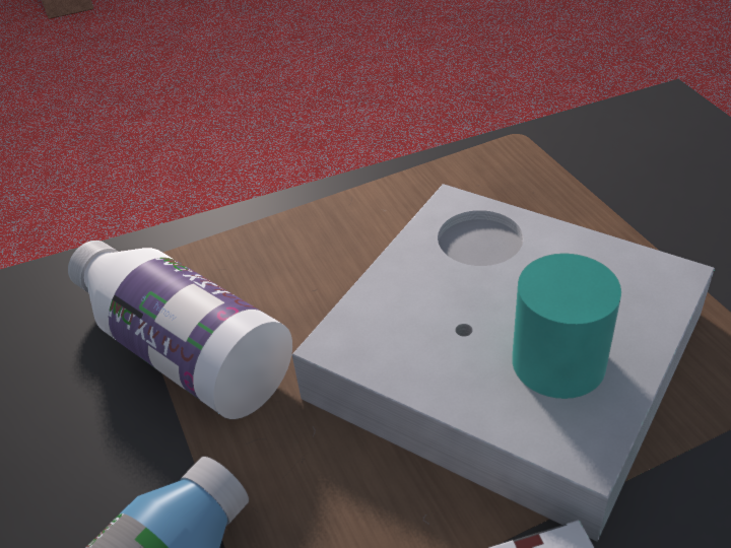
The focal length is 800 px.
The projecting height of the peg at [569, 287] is 5.1 cm.
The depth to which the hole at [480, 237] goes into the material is 0.7 cm.
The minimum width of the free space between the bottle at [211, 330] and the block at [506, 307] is 1.2 cm.
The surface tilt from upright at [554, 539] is 90°.
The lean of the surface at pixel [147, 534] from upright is 79°.
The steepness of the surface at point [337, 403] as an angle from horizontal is 90°.
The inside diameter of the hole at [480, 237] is 4.9 cm.
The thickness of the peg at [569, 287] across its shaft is 4.5 cm.
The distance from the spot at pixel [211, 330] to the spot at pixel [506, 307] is 15.2 cm.
